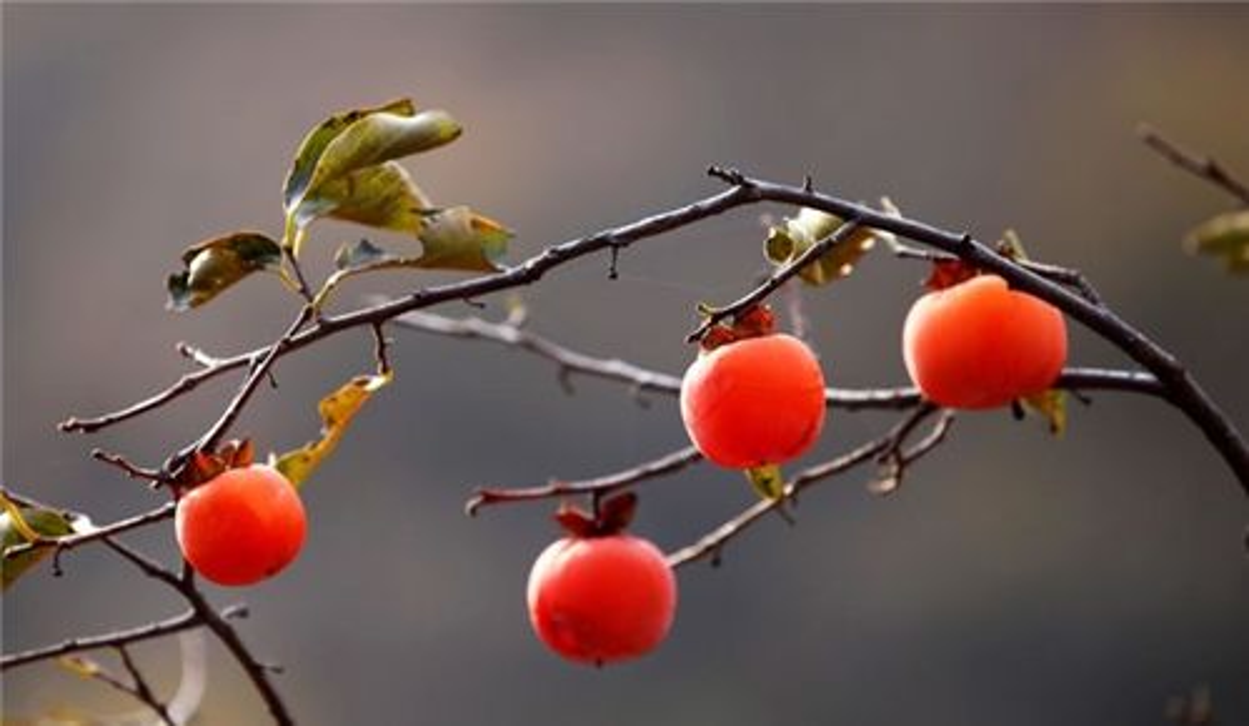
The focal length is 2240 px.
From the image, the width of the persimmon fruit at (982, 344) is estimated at 0.051 m.
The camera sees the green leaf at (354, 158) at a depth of 0.702 m.
